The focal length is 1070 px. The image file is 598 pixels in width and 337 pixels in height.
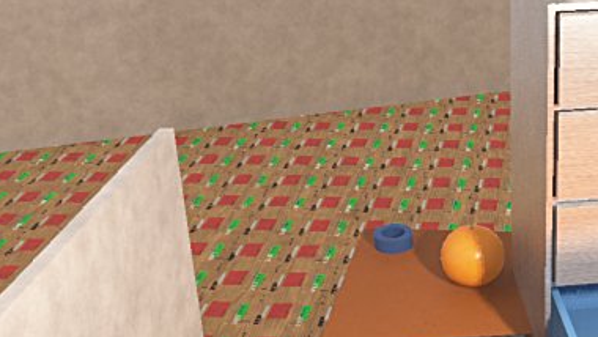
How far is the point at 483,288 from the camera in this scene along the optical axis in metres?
1.32

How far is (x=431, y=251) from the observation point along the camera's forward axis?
4.678ft

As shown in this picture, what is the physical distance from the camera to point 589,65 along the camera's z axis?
3.286 feet

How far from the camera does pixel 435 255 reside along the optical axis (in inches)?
55.62

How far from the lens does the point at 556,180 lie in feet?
3.47

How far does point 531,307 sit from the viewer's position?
4.000 ft

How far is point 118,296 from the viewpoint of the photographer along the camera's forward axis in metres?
1.35
